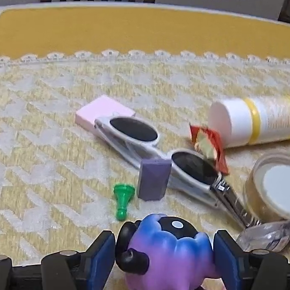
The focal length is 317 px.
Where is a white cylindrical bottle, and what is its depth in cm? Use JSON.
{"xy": [260, 121], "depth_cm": 27.9}
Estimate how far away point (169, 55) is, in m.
0.404
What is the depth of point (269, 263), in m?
0.101
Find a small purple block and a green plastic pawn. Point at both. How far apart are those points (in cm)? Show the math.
Small purple block: at (154, 178), depth ≈ 23.2 cm
Green plastic pawn: at (122, 202), depth ≈ 23.1 cm
Difference across the image ≈ 2.9 cm
Depth difference = 23.2 - 23.1 = 0.1 cm
Distance = sqrt(difference across the image^2 + depth difference^2) = sqrt(2.9^2 + 0.1^2) = 2.9 cm
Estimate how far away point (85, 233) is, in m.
0.218
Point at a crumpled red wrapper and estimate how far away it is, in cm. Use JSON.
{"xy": [207, 145], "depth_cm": 26.9}
